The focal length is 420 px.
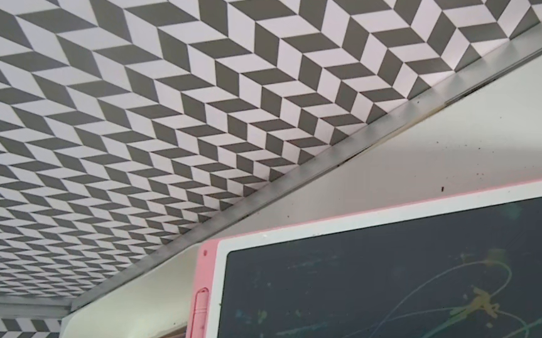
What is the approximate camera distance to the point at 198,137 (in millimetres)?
430

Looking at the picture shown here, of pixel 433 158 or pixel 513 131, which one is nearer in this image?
pixel 513 131

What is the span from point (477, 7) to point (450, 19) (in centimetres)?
2.0

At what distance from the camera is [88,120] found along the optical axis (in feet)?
1.371

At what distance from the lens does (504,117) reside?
0.894 feet

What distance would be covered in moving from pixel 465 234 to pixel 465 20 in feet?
0.494

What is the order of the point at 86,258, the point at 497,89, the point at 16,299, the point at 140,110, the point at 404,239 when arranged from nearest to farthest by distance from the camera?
the point at 404,239 → the point at 497,89 → the point at 140,110 → the point at 86,258 → the point at 16,299

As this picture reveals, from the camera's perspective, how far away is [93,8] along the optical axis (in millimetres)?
315

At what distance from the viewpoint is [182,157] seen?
0.463 meters

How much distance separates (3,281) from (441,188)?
74.7 cm

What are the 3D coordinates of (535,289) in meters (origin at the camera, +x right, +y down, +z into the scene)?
(0.134, 0.058, 0.187)

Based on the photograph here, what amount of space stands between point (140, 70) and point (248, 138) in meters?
0.108

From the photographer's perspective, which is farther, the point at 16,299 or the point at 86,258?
the point at 16,299

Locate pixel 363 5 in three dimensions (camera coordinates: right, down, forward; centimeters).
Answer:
(6.5, -10.3, 28.7)

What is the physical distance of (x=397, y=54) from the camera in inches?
12.48

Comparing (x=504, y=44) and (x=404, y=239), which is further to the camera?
(x=504, y=44)

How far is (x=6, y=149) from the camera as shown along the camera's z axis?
46.3cm

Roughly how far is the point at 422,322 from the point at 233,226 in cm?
31.4

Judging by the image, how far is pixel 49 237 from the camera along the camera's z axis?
64.5cm

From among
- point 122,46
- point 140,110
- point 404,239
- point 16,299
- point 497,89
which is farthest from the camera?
point 16,299

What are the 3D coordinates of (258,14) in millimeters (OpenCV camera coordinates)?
(-4, -97, 303)

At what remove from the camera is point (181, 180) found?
1.648 feet

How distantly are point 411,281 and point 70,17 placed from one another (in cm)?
27.0
